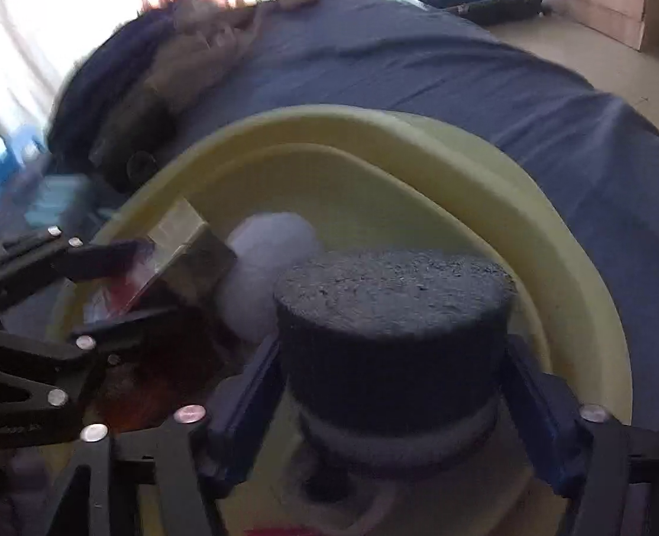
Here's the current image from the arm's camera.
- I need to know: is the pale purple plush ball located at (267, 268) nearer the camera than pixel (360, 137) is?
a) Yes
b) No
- a)
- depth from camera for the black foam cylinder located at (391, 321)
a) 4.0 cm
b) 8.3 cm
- b)
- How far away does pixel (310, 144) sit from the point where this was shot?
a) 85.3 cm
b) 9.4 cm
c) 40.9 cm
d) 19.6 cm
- d)
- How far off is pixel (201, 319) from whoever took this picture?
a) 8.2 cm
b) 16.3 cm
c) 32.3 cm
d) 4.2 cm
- b)
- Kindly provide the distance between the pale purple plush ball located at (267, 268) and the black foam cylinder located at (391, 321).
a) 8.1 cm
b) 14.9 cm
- a)
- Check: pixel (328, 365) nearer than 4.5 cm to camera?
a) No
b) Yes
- a)
